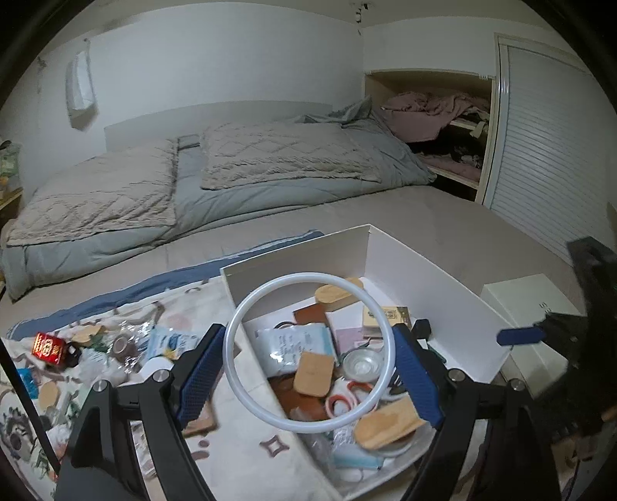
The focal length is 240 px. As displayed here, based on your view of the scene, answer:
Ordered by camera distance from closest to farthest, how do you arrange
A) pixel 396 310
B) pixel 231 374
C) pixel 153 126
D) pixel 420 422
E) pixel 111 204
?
1. pixel 231 374
2. pixel 420 422
3. pixel 396 310
4. pixel 111 204
5. pixel 153 126

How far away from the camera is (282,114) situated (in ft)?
3.19

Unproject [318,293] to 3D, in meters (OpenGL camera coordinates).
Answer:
(0.023, -0.047, -0.390)

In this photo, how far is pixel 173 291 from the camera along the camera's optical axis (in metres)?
0.38

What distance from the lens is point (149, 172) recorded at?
596 millimetres

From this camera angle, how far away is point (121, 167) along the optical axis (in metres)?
0.57

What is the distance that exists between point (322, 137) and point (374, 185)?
0.29 m

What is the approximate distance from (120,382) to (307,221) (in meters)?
0.60

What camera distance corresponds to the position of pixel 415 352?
8.4cm

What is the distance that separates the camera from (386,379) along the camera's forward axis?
0.09 meters

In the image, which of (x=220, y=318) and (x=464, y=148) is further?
(x=464, y=148)

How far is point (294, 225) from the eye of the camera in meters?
0.67

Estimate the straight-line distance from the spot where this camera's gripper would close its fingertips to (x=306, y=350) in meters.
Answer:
0.17

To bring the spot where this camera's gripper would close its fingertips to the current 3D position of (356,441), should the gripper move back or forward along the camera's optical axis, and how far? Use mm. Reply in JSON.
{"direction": "forward", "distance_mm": 43}

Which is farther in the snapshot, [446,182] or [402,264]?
[446,182]

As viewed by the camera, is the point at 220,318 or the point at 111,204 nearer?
the point at 220,318

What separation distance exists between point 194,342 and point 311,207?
58.9 cm

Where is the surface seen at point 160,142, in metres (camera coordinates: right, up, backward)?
(-0.551, 0.463, -0.692)

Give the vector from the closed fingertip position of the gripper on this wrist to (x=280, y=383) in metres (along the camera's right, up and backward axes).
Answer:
(-0.028, -0.106, -0.125)

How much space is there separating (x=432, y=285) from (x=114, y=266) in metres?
0.74

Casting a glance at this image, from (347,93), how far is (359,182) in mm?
686

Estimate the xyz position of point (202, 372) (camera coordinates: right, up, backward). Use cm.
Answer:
(-4.1, -4.3, -8.1)

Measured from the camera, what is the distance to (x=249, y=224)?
681 millimetres

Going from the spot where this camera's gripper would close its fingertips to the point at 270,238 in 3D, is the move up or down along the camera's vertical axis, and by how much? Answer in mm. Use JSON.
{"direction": "up", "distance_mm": 102}

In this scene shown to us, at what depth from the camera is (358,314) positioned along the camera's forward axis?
37.4cm

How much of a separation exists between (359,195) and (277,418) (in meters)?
0.86

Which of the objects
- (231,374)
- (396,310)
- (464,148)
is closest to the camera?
(231,374)
